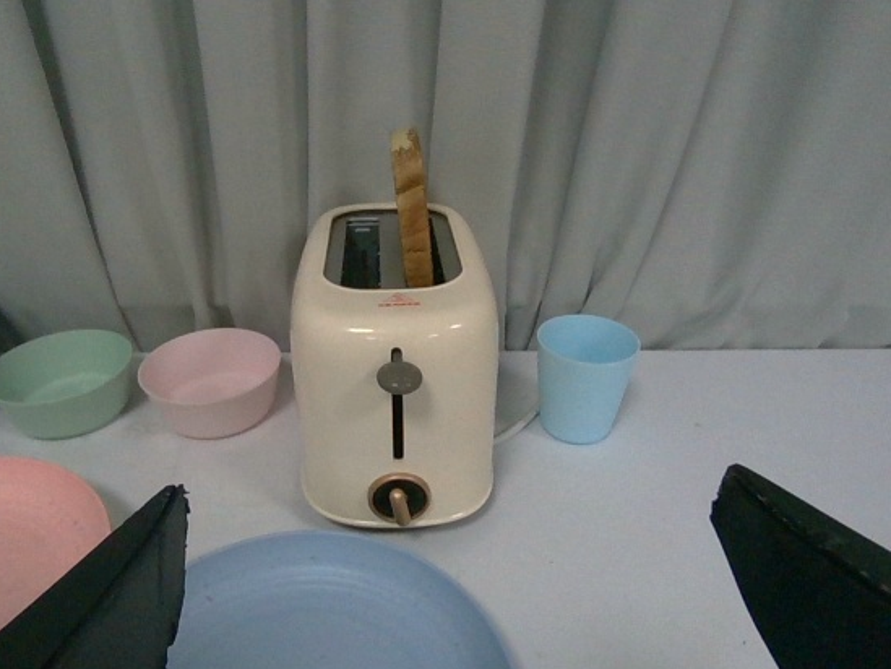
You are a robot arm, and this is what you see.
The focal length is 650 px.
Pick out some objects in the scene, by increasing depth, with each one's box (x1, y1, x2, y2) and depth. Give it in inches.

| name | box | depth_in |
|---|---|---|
| cream toaster | [291, 203, 498, 528] | 13.5 |
| bread slice | [391, 128, 433, 287] | 15.8 |
| light blue cup | [537, 315, 641, 445] | 18.0 |
| pink bowl | [138, 328, 281, 438] | 22.9 |

